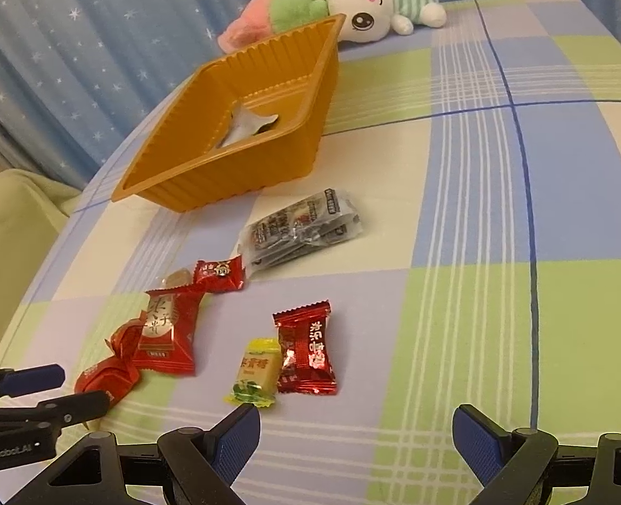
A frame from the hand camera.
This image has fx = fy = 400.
1. How far does the surface at (272, 136) sit from the yellow candy at (255, 372)? Use mm.
Looks like 163 millimetres.
2. How far off is the surface at (272, 136) from whoever took this picture? Use mm.
282 millimetres from the camera.
3. How much depth separates the surface at (306, 442) from the surface at (148, 394)? Use mm.
71 millimetres more distance.
4. Let me check the distance from the surface at (142, 410) to the surface at (414, 487). Use mm.
About 195 millimetres, straight-line.
5. Depth of the yellow candy at (255, 372) from the viewer? Use mm.
217 millimetres from the camera.
6. camera distance: the surface at (414, 487) less than the surface at (142, 410)?
yes
7. From the viewpoint of this shot, is the surface at (393, 11) under 200 millimetres away?
no
